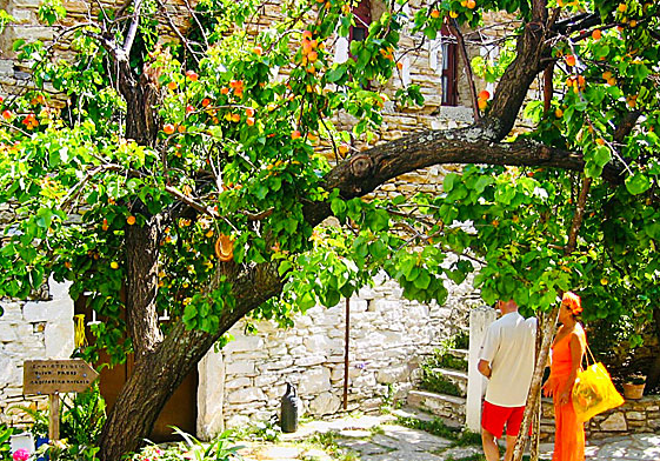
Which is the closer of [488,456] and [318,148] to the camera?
[488,456]

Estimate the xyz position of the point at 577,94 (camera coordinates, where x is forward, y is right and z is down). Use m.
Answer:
(3.91, 1.10, -0.60)

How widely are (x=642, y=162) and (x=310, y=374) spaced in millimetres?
5438

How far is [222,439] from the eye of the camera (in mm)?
5189

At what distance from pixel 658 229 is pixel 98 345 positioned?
360cm

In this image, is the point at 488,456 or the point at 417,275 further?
the point at 488,456

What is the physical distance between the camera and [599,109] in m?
3.94

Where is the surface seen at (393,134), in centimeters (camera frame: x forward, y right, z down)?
(946, 69, -103)

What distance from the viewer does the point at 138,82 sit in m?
5.62

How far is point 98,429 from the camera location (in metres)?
5.58

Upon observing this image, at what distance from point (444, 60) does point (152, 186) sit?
615 centimetres

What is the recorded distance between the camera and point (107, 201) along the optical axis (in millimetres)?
5053

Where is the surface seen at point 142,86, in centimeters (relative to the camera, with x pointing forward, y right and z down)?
(555, -119, -92)

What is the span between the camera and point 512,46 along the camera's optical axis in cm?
619

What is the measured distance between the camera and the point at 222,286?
15.5ft

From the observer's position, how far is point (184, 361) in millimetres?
4964

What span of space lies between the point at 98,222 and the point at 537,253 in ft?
9.49

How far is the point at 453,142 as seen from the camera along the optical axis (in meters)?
4.26

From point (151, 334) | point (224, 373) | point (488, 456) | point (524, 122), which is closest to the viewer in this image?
point (151, 334)

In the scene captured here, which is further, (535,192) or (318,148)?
(318,148)

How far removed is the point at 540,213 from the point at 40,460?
129 inches

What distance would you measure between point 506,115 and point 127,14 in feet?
9.70

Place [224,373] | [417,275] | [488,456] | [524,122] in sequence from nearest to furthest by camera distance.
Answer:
1. [417,275]
2. [488,456]
3. [224,373]
4. [524,122]
